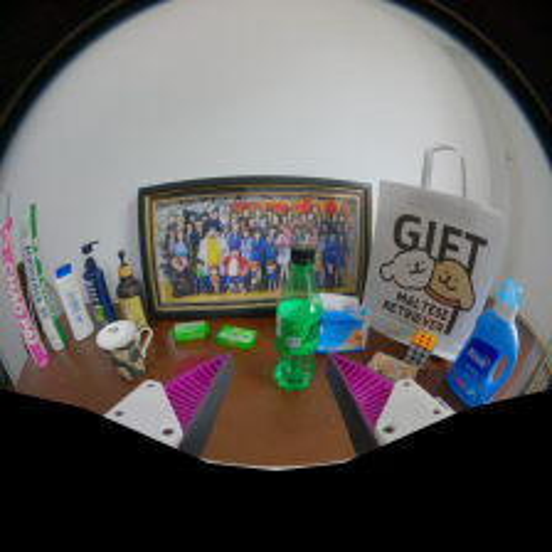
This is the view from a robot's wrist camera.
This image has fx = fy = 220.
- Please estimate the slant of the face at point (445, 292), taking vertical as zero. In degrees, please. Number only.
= 5
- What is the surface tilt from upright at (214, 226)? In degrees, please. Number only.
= 14
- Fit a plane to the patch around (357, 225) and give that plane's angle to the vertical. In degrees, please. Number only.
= 9
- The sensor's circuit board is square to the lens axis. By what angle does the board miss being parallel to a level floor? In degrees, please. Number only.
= 68
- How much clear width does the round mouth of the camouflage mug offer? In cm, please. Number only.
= 8.6
